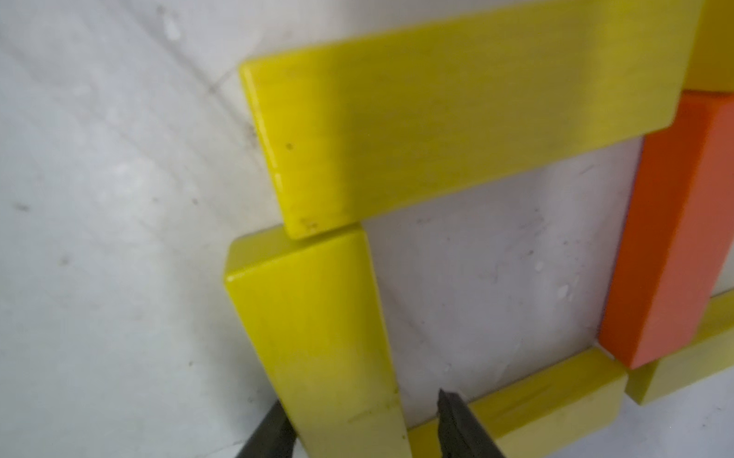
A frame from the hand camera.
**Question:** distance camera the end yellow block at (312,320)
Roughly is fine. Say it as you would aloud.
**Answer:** Sixty-six millimetres.

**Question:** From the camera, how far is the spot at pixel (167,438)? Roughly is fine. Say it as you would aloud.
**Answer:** Eighty-five millimetres.

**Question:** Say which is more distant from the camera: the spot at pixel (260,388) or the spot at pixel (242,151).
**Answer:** The spot at pixel (260,388).

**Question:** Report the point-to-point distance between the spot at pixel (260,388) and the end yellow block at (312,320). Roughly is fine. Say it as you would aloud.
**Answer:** Thirty-seven millimetres.

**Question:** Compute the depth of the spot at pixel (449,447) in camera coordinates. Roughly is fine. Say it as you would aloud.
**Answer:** Eighty-six millimetres.

